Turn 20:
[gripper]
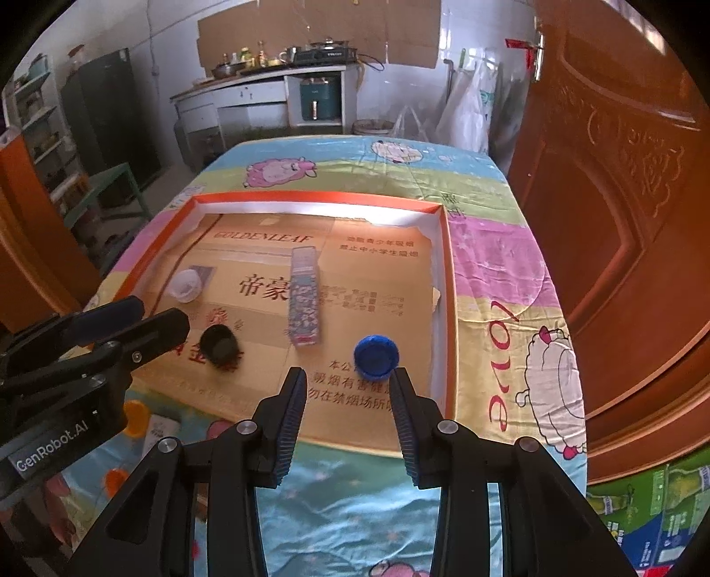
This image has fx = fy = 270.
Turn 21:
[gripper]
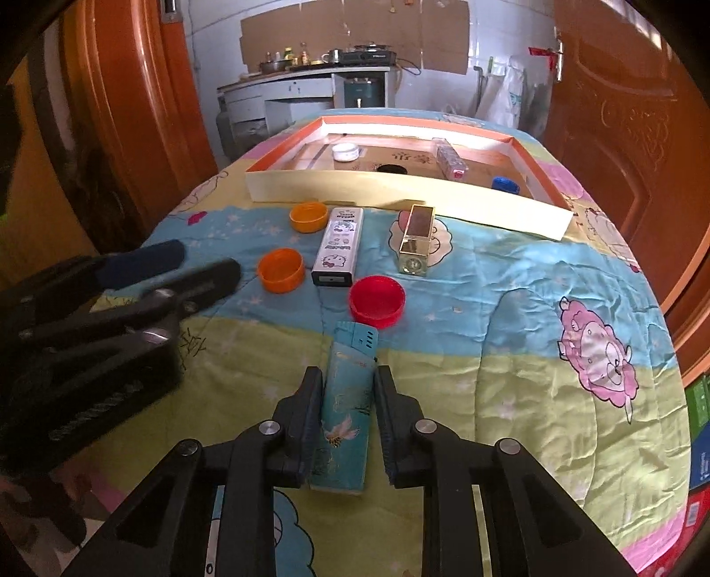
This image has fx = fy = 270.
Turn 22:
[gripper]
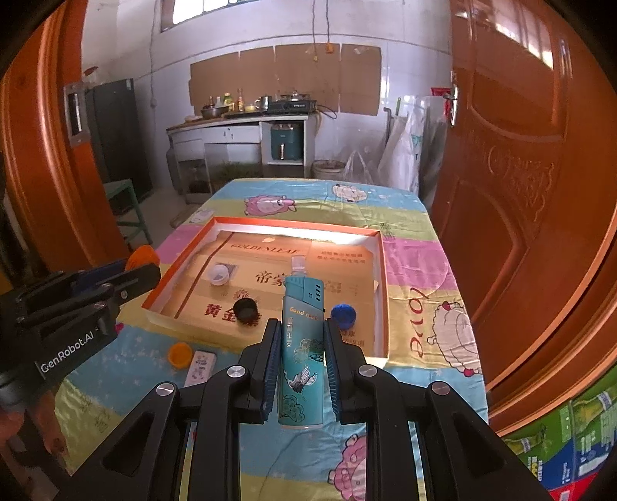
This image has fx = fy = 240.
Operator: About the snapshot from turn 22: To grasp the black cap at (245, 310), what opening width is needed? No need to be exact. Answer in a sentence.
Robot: My estimate is 29 mm.
